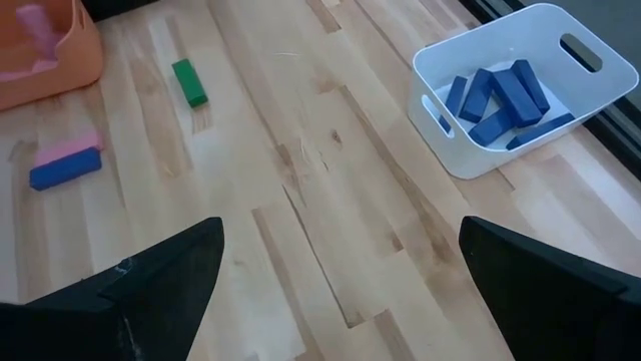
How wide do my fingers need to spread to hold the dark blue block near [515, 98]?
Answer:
3.0cm.
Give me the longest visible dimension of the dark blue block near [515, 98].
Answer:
7.7cm.
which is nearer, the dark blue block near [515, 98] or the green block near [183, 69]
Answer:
The dark blue block.
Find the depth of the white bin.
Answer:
39.1cm.
